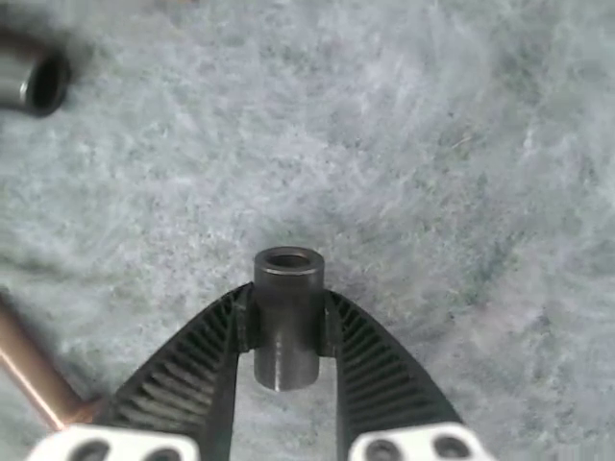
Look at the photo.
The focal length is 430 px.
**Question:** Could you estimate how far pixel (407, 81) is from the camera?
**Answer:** It's about 12.3 cm away.

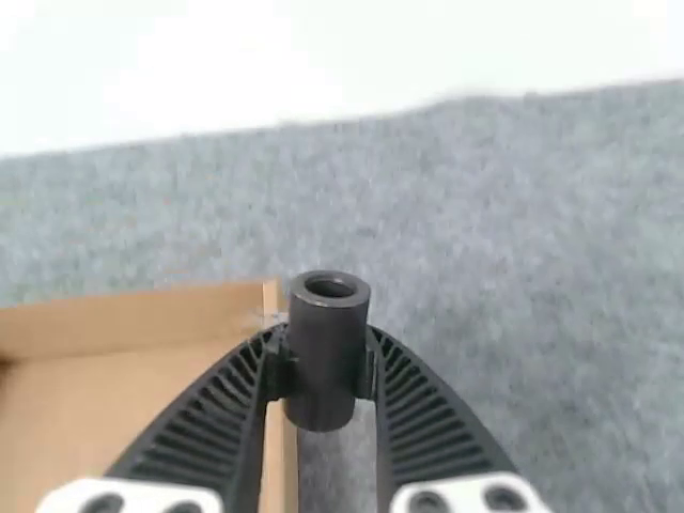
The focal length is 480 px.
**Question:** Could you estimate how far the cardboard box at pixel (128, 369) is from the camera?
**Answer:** It's about 26.3 cm away.

